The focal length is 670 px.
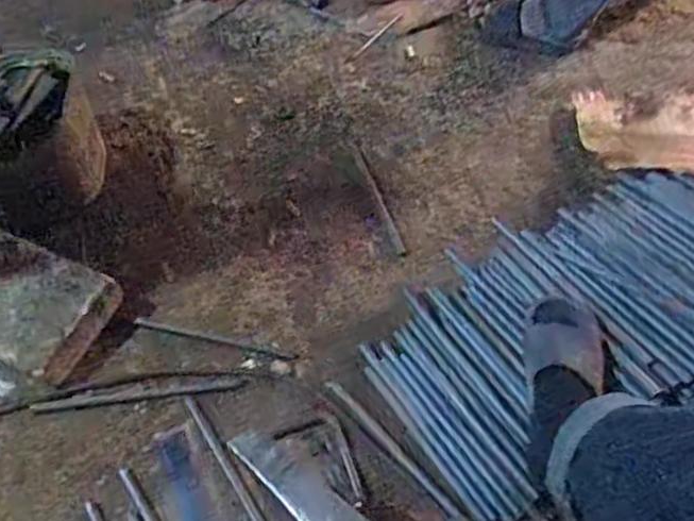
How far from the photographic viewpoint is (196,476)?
38.68 inches

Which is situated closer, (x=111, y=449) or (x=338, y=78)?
(x=111, y=449)

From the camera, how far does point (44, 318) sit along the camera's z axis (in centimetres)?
109.4

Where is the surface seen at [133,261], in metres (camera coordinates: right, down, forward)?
(-0.403, 0.001, 1.253)

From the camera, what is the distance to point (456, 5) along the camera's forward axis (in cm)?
168.0

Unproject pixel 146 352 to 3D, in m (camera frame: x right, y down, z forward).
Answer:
(-0.345, 0.158, 1.139)

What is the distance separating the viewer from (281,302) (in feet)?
3.86

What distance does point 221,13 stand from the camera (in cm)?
175.4

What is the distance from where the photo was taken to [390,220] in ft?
4.23

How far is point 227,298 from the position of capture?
3.889ft

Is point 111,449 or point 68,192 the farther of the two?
point 68,192

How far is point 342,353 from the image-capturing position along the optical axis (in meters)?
1.10

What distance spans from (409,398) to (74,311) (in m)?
0.57

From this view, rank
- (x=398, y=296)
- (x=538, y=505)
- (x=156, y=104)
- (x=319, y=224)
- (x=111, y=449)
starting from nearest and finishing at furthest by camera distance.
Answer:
1. (x=538, y=505)
2. (x=111, y=449)
3. (x=398, y=296)
4. (x=319, y=224)
5. (x=156, y=104)

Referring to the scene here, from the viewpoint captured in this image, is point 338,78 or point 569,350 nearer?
point 569,350

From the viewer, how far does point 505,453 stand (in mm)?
958

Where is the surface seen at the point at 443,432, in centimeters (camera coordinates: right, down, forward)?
(14.6, 25.9, 100.6)

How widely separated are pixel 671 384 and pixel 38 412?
3.194 ft

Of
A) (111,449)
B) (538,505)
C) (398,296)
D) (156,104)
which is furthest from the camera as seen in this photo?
(156,104)

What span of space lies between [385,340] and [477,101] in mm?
661

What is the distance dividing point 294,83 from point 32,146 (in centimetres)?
60.4

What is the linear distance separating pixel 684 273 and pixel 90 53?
57.03 inches

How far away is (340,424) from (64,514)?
16.84 inches
